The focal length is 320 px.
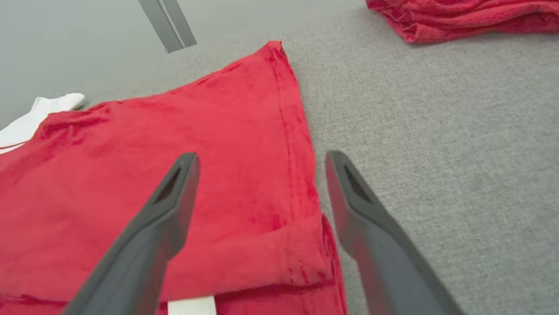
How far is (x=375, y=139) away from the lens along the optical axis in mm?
212

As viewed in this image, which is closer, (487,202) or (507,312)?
(507,312)

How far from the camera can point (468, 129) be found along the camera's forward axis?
0.656 feet

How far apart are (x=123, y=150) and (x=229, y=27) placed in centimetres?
54.9

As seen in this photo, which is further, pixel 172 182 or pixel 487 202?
pixel 487 202

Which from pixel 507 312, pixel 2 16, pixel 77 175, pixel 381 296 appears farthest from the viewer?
pixel 2 16

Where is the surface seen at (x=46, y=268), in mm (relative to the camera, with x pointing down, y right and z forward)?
(74, -154, 200)

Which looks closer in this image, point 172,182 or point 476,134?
point 172,182

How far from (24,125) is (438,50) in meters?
0.450

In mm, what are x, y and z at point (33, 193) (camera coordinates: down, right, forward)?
(32, -213, 257)

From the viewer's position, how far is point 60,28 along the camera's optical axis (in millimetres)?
678

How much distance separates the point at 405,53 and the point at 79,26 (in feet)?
2.427

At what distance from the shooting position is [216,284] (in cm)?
15.5

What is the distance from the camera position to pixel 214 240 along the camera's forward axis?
0.599ft

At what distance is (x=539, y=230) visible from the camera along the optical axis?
15.6 cm

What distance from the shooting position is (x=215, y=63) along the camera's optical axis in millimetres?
346

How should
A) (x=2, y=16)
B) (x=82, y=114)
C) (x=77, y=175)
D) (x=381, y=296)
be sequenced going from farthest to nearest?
(x=2, y=16) > (x=82, y=114) > (x=77, y=175) > (x=381, y=296)

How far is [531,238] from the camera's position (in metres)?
0.155

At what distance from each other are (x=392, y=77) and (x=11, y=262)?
0.311 m

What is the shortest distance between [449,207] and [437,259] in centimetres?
2.9

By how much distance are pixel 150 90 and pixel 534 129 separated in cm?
33.0

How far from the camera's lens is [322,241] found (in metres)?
0.155

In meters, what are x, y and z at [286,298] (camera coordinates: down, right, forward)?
(0.064, 0.003, 0.151)
